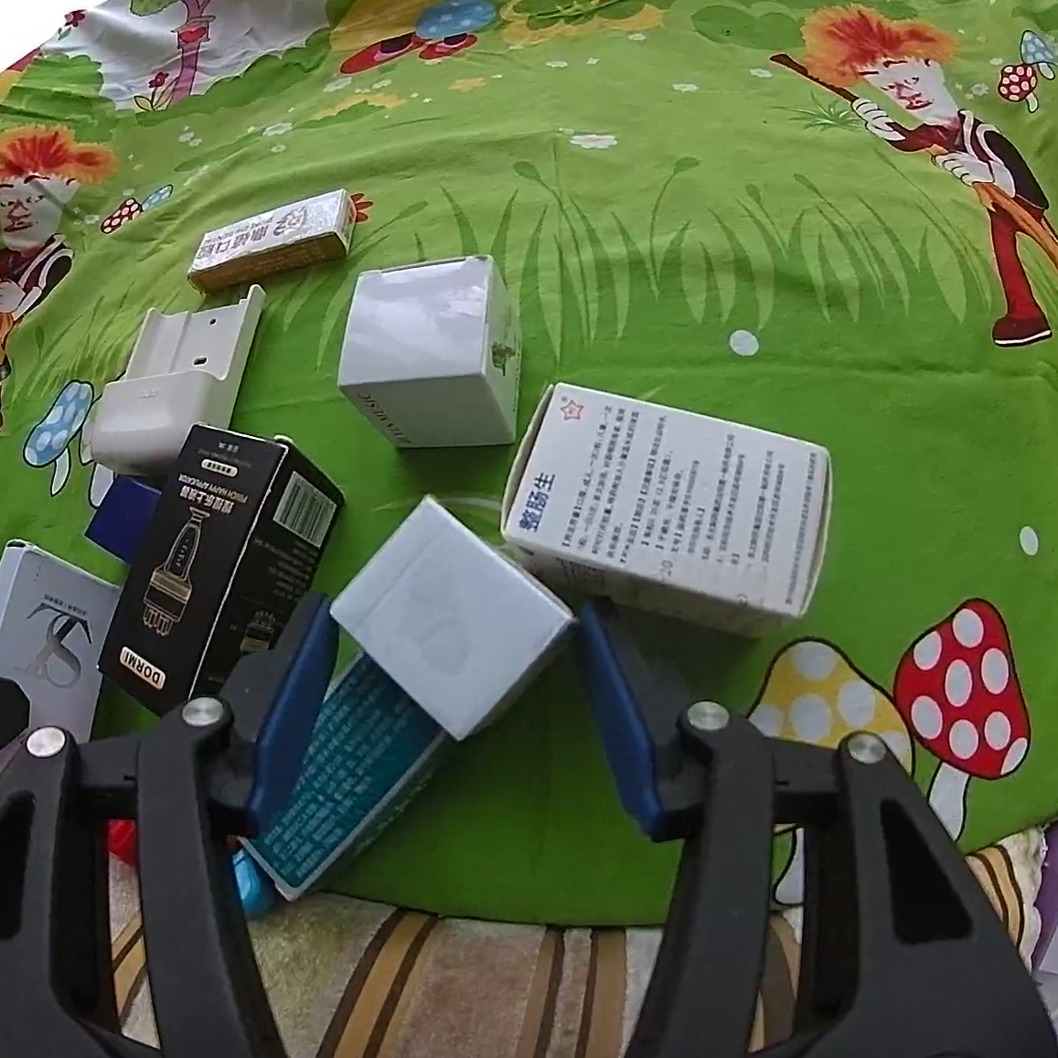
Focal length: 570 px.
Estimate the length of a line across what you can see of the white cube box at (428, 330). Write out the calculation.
True size: about 5.4 cm
Edge pixels: (427, 263), (430, 447)
Size in the image = sqrt((430 - 427)^2 + (447 - 263)^2) = 184 px
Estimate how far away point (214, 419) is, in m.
0.187
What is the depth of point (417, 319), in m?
0.144
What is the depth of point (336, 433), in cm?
18.9
